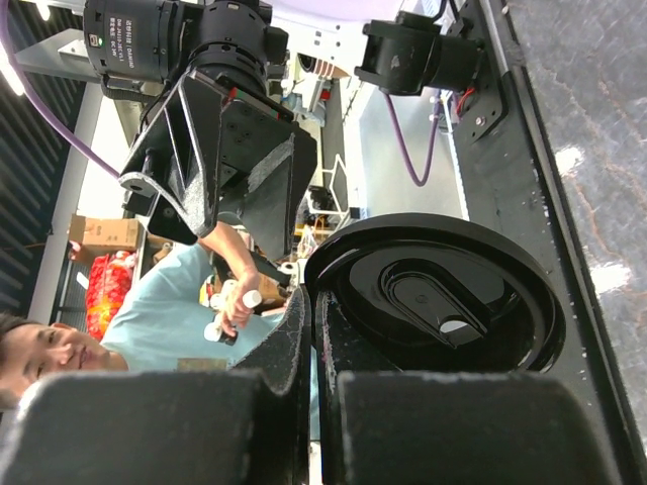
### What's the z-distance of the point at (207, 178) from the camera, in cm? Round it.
It's 18 centimeters away.

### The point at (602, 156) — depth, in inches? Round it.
Around 13 inches.

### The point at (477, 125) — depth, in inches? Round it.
It's roughly 19 inches from the lens.

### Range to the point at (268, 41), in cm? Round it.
It's 29 centimeters away.

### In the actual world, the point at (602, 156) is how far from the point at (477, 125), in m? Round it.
I get 0.18 meters.

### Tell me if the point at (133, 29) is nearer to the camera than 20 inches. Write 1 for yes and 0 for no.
1

